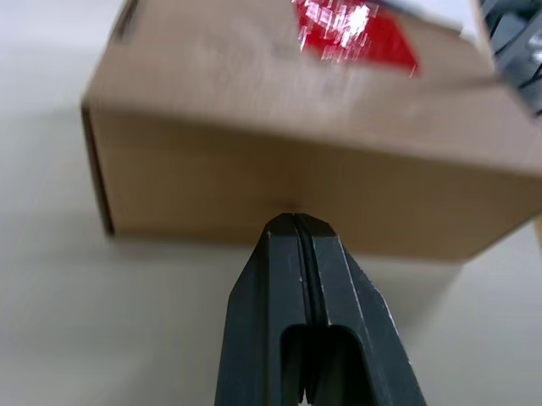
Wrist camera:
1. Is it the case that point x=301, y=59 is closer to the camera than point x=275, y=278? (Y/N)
N
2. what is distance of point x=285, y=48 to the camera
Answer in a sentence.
The depth is 0.100 meters.
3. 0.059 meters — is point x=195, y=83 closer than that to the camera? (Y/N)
N
